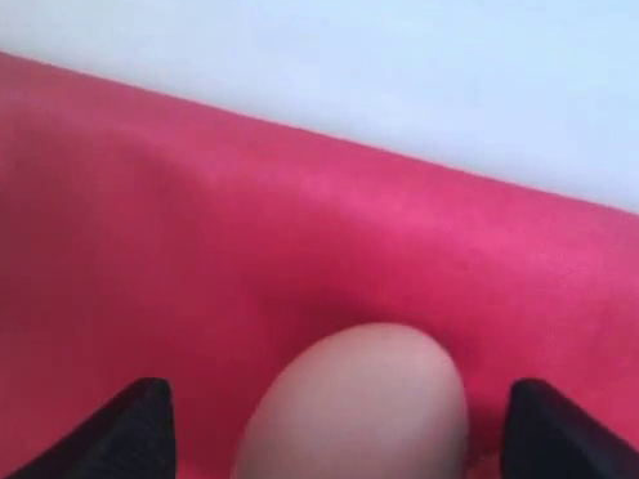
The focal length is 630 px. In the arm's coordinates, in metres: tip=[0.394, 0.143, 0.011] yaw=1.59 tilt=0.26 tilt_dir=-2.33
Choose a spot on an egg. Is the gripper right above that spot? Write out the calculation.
Egg: at (351, 448)
Going straight down, the gripper lands at: (345, 427)
Gap right in the image ≈ 0.003 m
Gap up in the image ≈ 0.003 m
Image right, in the arm's axes = (cos(yaw), sin(yaw)) = (cos(1.59), sin(1.59)) = (-0.019, 1.000)
Image up, in the arm's axes = (-sin(yaw), cos(yaw)) = (-1.000, -0.019)
Move = gap right * image right + gap up * image up = 0.003 * (-0.019, 1.000) + 0.003 * (-1.000, -0.019) = (-0.003, 0.003) m
Target = tip + move = (0.394, 0.143) + (-0.003, 0.003) = (0.391, 0.146) m
Length of the move = sqrt((-0.003)^2 + 0.003^2) = 0.004 m
Lined up (within 0.02 m)? 0.004 < 0.02, so yes
